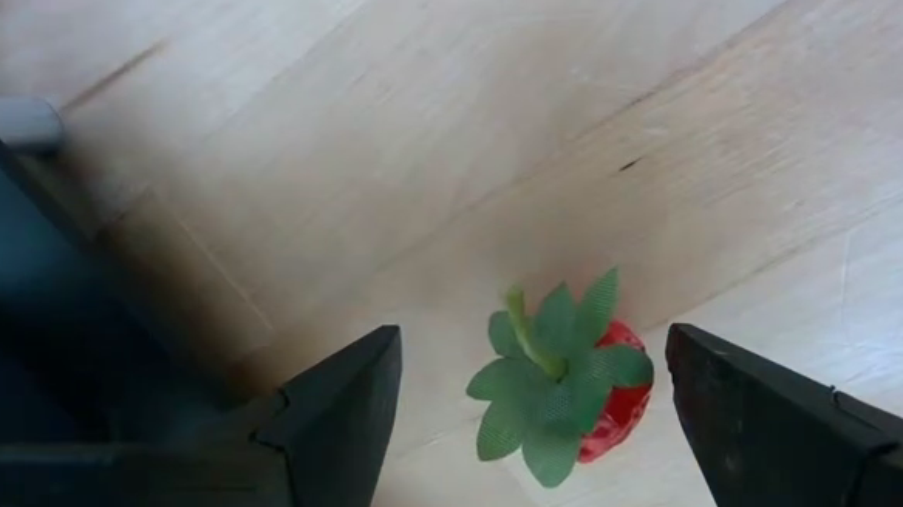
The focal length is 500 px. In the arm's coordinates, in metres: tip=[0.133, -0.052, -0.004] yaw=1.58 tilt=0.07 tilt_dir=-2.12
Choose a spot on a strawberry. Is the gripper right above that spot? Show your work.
Strawberry: at (571, 385)
Where the gripper would land: (520, 346)
Offset right in the image ≈ 0.011 m
Offset up in the image ≈ -0.004 m
Image right, in the arm's axes = (cos(yaw), sin(yaw)) = (cos(1.58), sin(1.58)) = (-0.009, 1.000)
Image up, in the arm's axes = (-sin(yaw), cos(yaw)) = (-1.000, -0.009)
Move = offset right × image right + offset up × image up = 0.011 × (-0.009, 1.000) + (-0.004) × (-1.000, -0.009) = (0.004, 0.011) m
Target = tip + move = (0.133, -0.052) + (0.004, 0.011) = (0.137, -0.041) m
Length of the move = √(0.004² + 0.011²) = 0.012 m
Lined up (within 0.02 m)? 0.012 < 0.02, so yes
